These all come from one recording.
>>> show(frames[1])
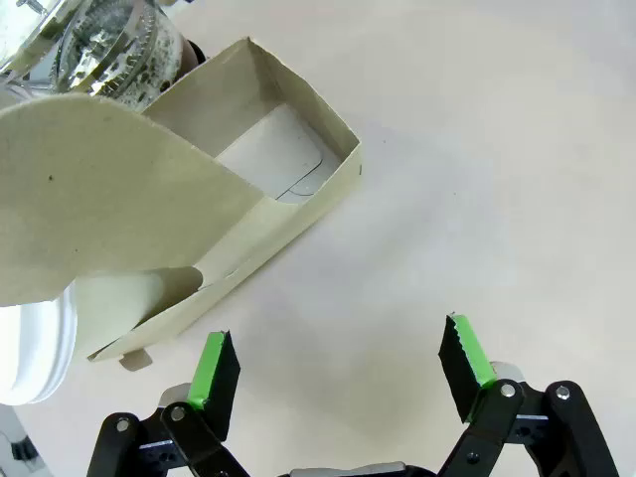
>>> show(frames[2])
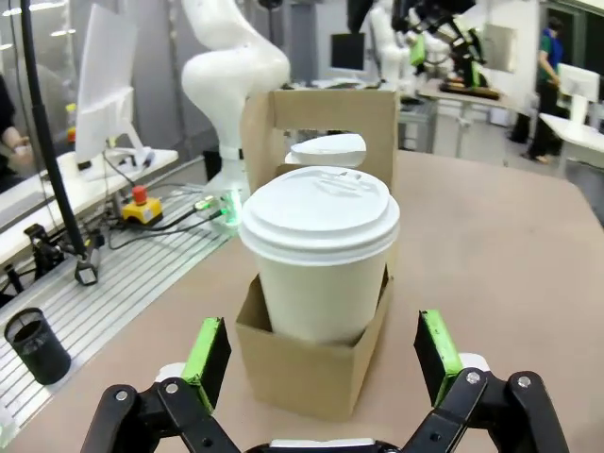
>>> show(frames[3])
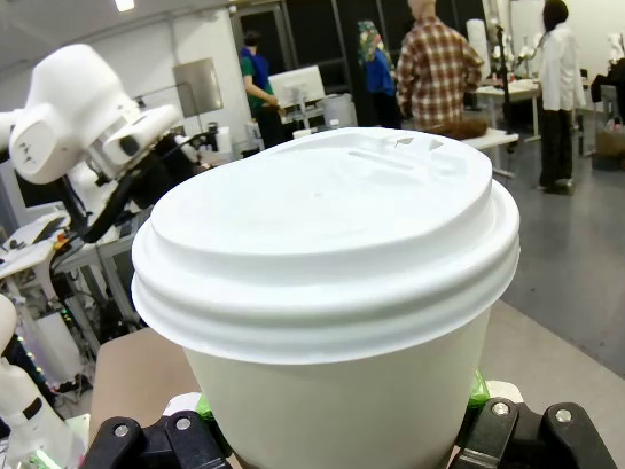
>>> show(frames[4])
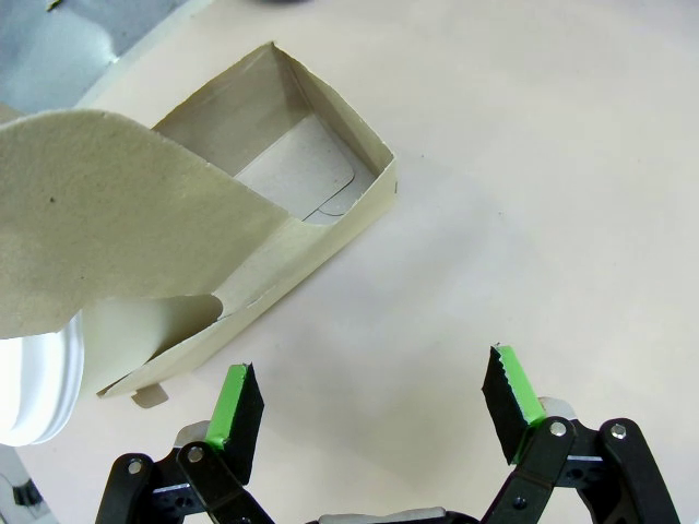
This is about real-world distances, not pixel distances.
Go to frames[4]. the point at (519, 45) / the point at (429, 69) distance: 73mm
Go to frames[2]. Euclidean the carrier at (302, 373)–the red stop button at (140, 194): 737mm
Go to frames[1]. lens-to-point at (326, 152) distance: 248mm
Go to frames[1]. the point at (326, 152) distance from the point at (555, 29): 240mm
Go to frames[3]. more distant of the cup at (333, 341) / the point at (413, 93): The point at (413, 93)
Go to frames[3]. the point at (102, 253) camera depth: 1998mm
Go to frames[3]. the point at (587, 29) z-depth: 4613mm
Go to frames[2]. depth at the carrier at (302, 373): 218mm
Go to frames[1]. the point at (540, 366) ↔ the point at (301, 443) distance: 183mm
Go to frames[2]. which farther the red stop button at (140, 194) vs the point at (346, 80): The point at (346, 80)
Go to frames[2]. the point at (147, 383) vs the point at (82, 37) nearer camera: The point at (147, 383)
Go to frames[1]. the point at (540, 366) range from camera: 216mm
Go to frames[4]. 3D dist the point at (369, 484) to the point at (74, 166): 242mm
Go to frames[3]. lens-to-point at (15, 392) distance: 635mm
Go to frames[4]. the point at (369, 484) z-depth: 233mm
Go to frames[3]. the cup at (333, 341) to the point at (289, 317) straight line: 7mm
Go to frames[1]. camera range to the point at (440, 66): 240mm
